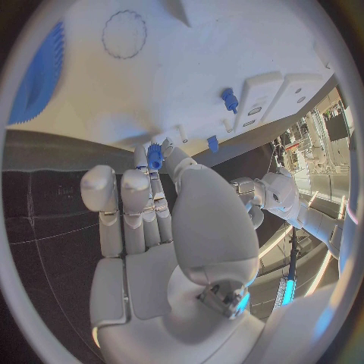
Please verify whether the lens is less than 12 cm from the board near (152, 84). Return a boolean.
True
